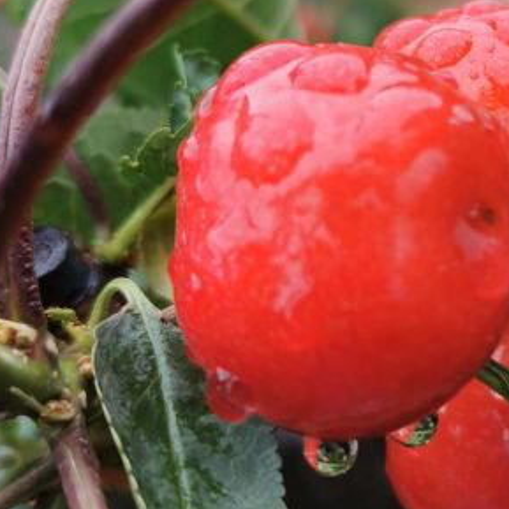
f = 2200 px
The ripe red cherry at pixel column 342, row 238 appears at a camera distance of 5in.
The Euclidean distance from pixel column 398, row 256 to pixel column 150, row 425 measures 1in.
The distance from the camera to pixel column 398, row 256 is 5in.
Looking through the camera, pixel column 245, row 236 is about 5in away.
